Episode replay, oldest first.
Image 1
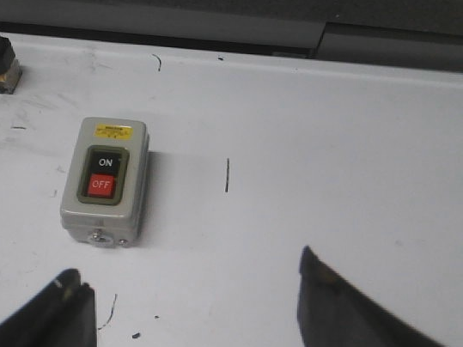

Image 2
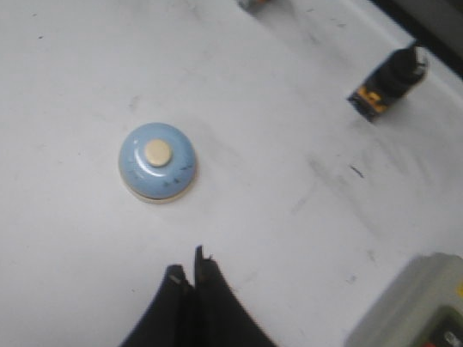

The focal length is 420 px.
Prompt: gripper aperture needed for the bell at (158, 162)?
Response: 5.6 cm

